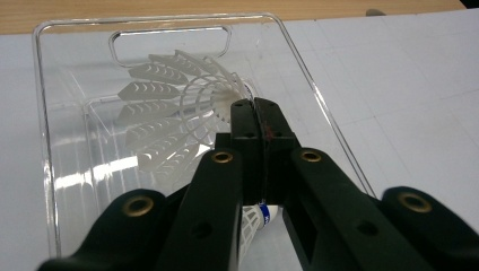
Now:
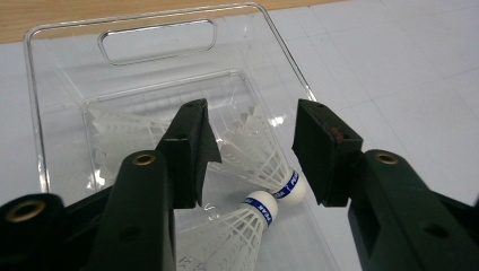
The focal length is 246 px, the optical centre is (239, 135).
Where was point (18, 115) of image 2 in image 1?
[14, 112]
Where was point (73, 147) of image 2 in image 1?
[72, 149]
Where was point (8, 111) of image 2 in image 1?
[3, 107]
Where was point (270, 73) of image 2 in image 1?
[277, 84]
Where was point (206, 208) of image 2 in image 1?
hidden
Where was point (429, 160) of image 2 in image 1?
[429, 180]
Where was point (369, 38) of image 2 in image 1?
[373, 56]
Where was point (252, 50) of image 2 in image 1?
[259, 59]
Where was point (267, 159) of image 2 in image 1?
hidden
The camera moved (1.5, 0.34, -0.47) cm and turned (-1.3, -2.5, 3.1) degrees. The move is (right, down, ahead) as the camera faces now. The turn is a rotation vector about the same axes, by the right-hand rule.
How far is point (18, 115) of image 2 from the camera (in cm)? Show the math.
In image 1: (14, 112)
Lens distortion: small
Corrected for the turn = (14, 112) rotated by (1.3, 2.5, -3.1) degrees = (32, 119)
Shift in x = 32 - 18 = 14 px
Pixels from centre = 32 - 239 = -207 px
Depth = (focal length * move right - pixels from centre * move ahead) / shift = (246 * 1.5 - (-207) * (-0.47)) / 14 = (369 - 97.29) / 14 = 271.71 / 14 = 19.4 cm
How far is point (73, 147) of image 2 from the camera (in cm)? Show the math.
In image 1: (72, 149)
Lens distortion: small
Corrected for the turn = (72, 149) rotated by (1.3, 2.5, -3.1) degrees = (88, 152)
Shift in x = 88 - 73 = 15 px
Pixels from centre = 88 - 239 = -151 px
Depth = (focal length * move right - pixels from centre * move ahead) / shift = (246 * 1.5 - (-151) * (-0.47)) / 15 = (369 - 70.97) / 15 = 298.03 / 15 = 19.9 cm
